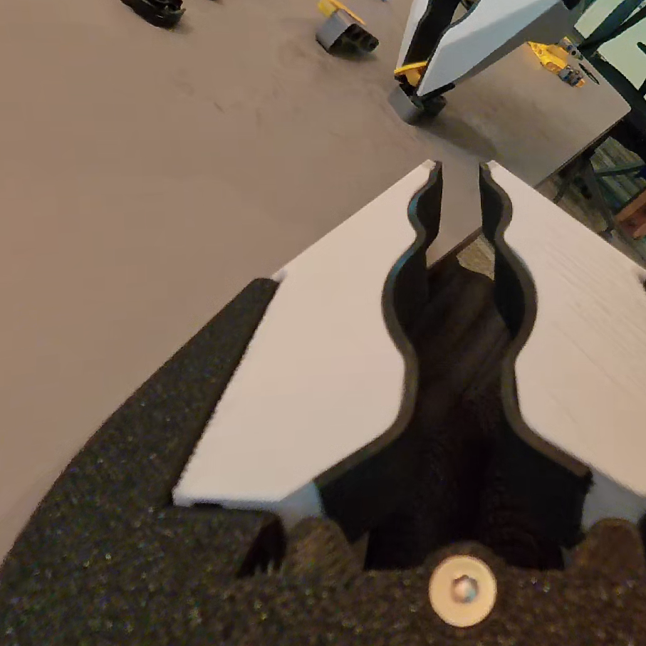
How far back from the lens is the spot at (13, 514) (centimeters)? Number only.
9.0
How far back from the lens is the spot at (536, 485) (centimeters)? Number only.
7.2
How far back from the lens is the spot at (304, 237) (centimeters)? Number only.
14.9
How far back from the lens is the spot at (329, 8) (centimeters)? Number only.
20.7
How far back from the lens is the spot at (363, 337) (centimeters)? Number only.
8.6
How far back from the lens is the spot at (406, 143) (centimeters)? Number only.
21.0
